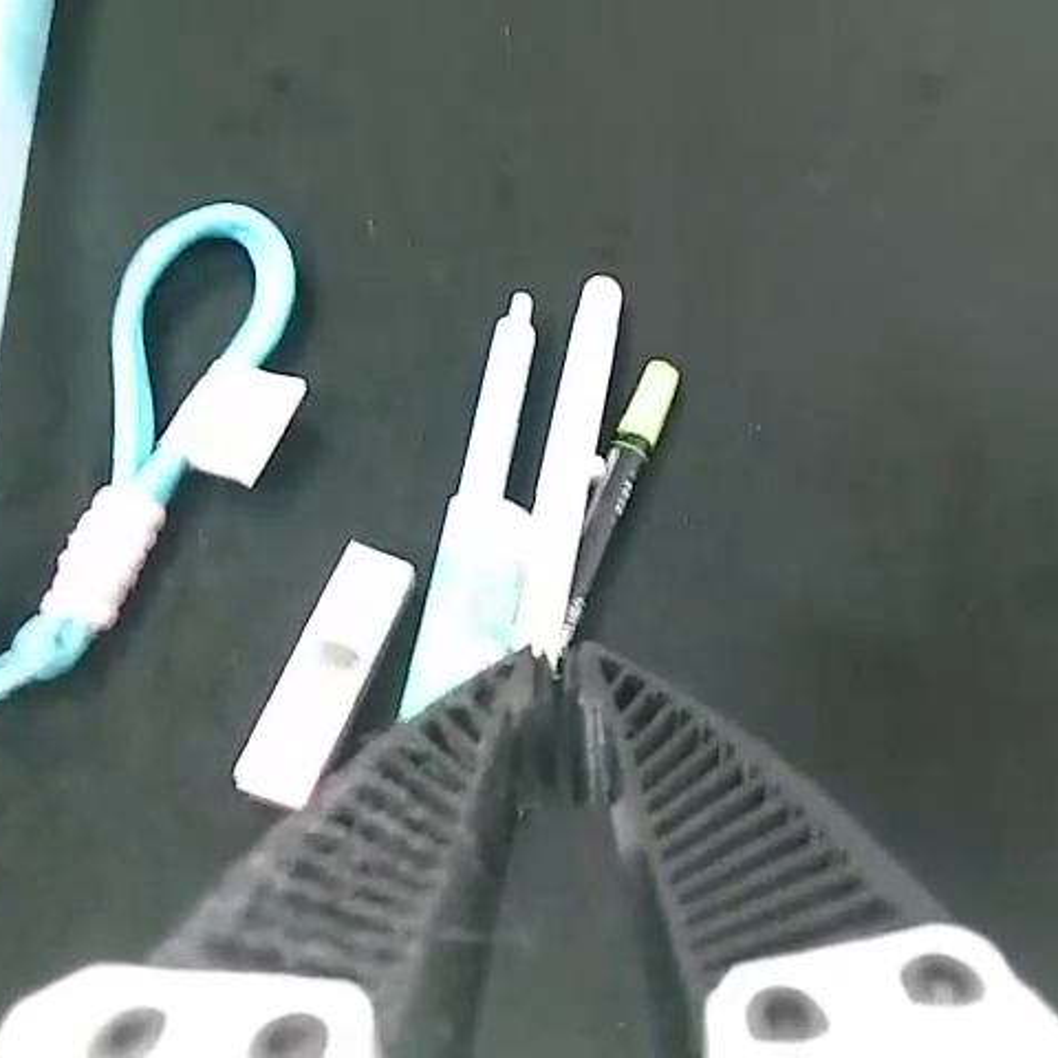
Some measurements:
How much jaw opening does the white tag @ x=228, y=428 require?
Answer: The white tag @ x=228, y=428: about 1.0 in.
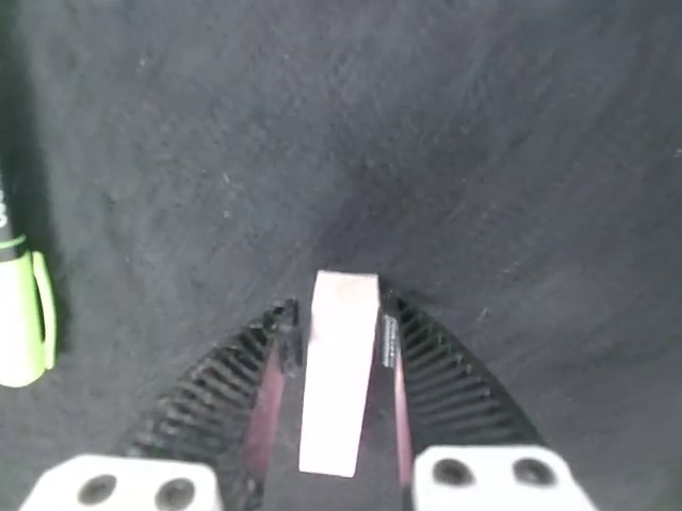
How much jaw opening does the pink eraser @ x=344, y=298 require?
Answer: The pink eraser @ x=344, y=298: about 0.6 in.
